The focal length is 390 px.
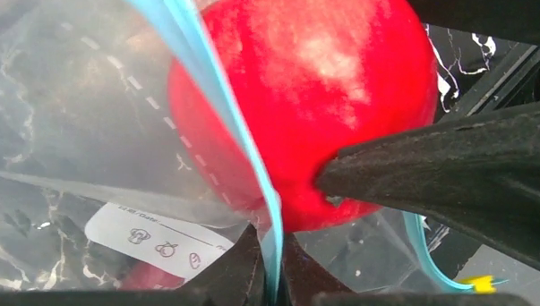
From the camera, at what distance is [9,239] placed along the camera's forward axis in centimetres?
25.0

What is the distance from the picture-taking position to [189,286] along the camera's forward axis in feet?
0.256

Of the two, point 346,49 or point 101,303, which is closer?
point 101,303

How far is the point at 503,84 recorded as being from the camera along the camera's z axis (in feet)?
1.390

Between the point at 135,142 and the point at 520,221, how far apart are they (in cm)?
24.5

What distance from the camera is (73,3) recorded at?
26.1 cm

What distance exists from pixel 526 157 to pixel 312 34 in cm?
5.0

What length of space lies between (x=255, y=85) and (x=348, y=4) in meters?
0.030

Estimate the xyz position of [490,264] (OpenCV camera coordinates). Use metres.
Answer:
(0.250, 0.126, 0.425)

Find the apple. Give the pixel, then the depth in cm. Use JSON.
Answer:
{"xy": [305, 84], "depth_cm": 8.7}

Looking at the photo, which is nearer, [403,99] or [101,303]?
[101,303]

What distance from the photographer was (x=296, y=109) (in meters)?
0.088

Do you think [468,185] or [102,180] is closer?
[468,185]

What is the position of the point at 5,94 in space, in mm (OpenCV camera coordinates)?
(-167, -37, 248)

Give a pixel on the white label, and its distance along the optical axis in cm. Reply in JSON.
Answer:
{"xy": [158, 240], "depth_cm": 28.3}

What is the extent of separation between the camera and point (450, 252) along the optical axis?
0.400 m

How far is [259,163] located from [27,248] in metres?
0.235

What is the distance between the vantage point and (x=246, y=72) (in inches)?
3.52

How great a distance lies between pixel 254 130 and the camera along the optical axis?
0.090 m
